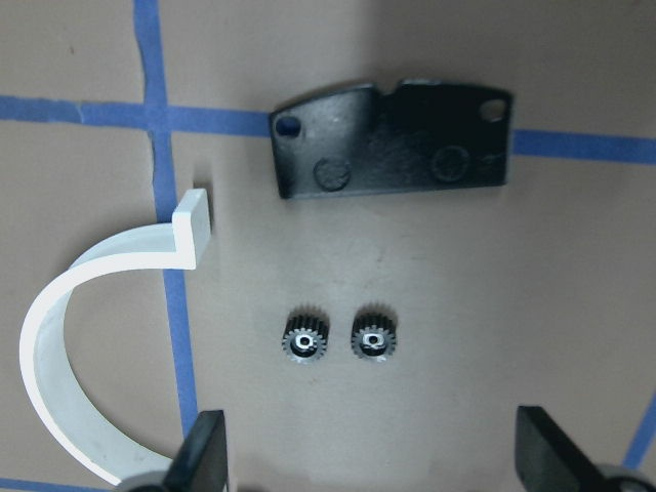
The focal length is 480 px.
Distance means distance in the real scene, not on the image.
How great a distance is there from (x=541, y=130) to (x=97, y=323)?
0.220 metres

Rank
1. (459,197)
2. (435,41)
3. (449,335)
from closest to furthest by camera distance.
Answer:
(435,41)
(459,197)
(449,335)

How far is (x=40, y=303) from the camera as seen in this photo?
0.205 m

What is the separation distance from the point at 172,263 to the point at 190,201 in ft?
0.085

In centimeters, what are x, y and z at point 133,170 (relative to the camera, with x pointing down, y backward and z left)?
(-3.2, -19.9, 8.2)

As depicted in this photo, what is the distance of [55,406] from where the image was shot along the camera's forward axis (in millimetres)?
241

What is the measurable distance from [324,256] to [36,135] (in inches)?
5.09

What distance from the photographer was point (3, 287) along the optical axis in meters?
0.230

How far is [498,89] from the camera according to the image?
0.167 m

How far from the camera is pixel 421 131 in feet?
0.570

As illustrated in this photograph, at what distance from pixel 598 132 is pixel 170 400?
0.782 feet

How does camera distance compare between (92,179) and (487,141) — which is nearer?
(487,141)

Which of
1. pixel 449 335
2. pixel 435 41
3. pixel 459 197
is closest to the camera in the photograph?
pixel 435 41

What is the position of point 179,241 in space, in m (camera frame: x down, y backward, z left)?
(-0.003, -0.183, 0.058)

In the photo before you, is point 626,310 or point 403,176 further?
point 626,310

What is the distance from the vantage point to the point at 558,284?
0.210 meters

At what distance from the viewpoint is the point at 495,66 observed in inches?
6.75

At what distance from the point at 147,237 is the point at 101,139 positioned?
0.043 meters

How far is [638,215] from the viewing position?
0.633ft

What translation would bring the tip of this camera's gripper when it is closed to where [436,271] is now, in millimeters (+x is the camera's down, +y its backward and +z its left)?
(-47, -50, -34)

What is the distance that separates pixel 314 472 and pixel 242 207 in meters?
0.166

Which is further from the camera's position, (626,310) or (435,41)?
(626,310)

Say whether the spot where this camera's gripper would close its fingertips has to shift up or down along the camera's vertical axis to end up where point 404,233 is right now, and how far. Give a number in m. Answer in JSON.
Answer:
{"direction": "up", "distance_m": 0.064}

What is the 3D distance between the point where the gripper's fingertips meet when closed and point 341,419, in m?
0.101

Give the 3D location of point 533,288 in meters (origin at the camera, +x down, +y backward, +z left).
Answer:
(0.018, -0.211, -0.090)

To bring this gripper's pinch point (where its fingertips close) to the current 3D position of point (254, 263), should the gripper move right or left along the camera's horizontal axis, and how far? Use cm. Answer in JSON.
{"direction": "left", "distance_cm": 4.7}

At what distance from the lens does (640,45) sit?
0.541 feet
